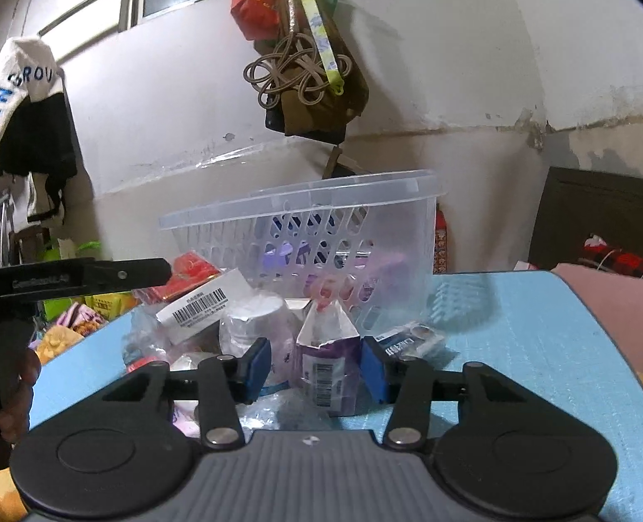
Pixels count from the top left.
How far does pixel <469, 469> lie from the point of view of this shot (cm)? 4.1
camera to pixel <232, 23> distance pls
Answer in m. 0.813
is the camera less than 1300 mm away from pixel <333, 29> Yes.
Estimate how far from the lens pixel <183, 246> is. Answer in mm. 279
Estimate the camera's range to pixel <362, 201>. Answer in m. 0.186
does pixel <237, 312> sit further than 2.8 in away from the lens Yes.
